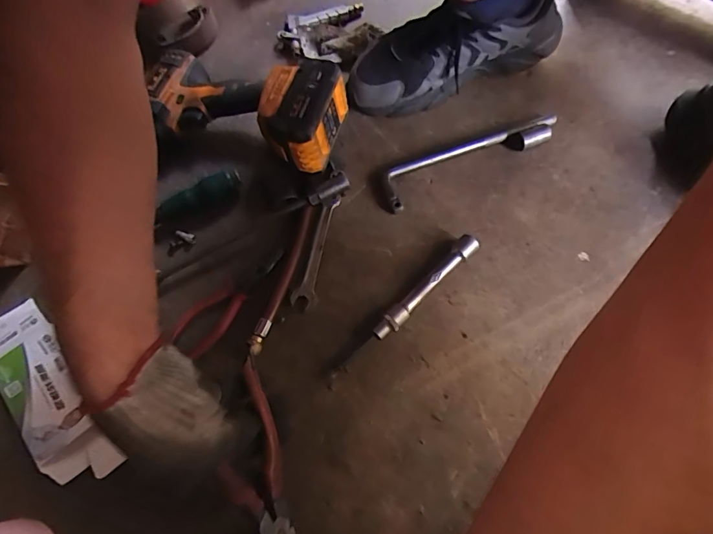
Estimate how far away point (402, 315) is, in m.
0.422
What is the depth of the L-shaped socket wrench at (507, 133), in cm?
50.6
